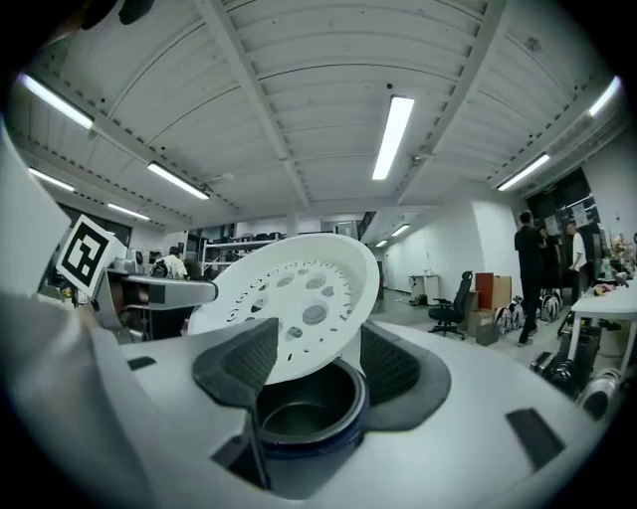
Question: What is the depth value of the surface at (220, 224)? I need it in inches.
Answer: Roughly 153.0 inches.

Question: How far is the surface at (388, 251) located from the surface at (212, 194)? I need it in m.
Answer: Estimated: 5.906 metres.

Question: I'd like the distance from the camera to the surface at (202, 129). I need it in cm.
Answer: About 130.0 centimetres.

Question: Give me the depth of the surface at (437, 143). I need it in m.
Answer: Roughly 1.353 metres.

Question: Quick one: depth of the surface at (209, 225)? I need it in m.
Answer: Maybe 3.969 metres.

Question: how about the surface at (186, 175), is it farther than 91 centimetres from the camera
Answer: yes

